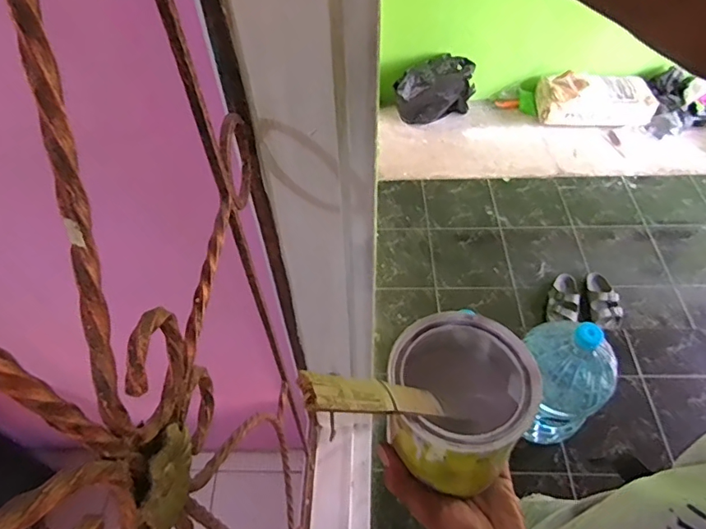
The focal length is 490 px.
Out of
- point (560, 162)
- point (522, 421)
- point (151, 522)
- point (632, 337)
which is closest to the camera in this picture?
point (151, 522)

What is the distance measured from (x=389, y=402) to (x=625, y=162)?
2477 millimetres

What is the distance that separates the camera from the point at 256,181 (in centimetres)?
49.6

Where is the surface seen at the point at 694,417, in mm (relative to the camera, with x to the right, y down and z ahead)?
(1026, 461, 1518)

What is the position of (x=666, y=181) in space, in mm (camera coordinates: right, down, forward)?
(1396, -372, 2246)

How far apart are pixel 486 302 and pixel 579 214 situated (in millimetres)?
653

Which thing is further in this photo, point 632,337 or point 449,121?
point 449,121

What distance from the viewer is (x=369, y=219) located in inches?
21.76

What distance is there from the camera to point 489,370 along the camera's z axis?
0.419 metres

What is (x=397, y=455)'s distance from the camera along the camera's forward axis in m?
0.411

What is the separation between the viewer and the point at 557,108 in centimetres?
236.7

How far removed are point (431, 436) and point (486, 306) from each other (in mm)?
1582

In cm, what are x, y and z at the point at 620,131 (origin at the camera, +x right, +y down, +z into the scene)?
(124.5, -62.1, 233.6)

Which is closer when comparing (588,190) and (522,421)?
(522,421)

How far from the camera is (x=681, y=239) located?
2063 mm

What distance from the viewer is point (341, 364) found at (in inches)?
33.98

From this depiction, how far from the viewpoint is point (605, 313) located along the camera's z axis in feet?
5.986

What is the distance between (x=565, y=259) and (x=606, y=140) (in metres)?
0.764

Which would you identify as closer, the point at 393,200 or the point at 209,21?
the point at 209,21

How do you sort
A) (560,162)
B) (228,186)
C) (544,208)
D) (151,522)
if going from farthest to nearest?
(560,162), (544,208), (228,186), (151,522)

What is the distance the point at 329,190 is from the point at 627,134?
228.4 centimetres

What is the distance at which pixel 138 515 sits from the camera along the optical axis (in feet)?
0.776

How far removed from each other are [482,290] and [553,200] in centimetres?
58.9
